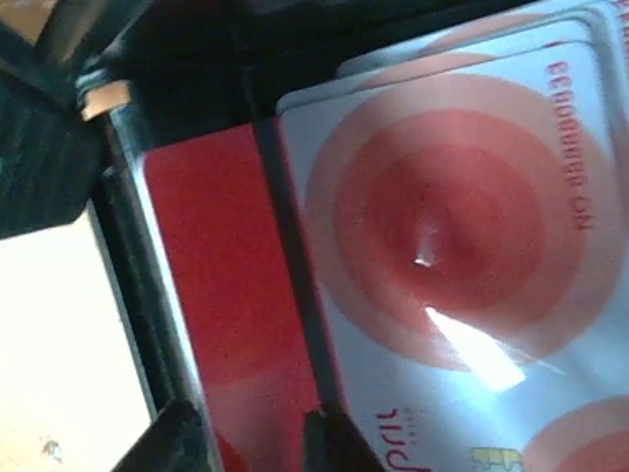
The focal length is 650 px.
what depth is point (277,411) at
Use mm. Tell me briefly.

I'd estimate 102 millimeters.

distance from camera to point (568,29)? Use mm. Tell me briefly.

I'd say 103 millimeters.

what depth is point (82,117) at
Use mm. Tell me briefly.

Around 89 millimeters.

Judging from the image, how far is point (82,117) from point (14,246)? Use mm. Tell me briefly.

Just about 69 millimeters.

Estimate depth: point (14,246). Use mm. Tell me briefly.

145 millimeters or so.

Which is farther out, point (328,265) or point (15,225)? Tell me briefly.

Point (328,265) lies farther out.

